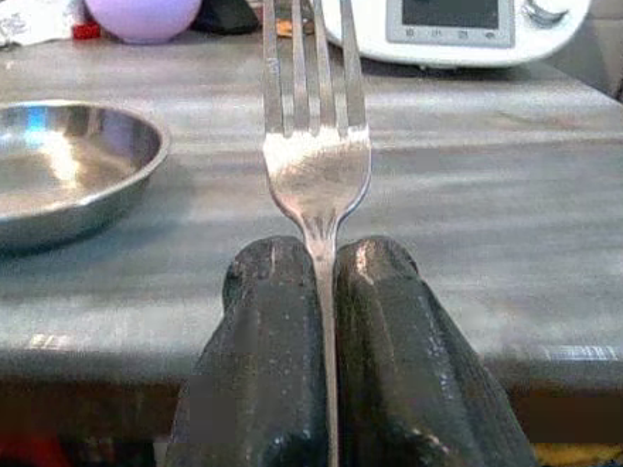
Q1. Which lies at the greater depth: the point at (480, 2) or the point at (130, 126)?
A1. The point at (480, 2).

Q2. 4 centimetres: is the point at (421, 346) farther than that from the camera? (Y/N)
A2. Y.

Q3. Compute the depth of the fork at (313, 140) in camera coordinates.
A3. Approximately 12.6 centimetres.

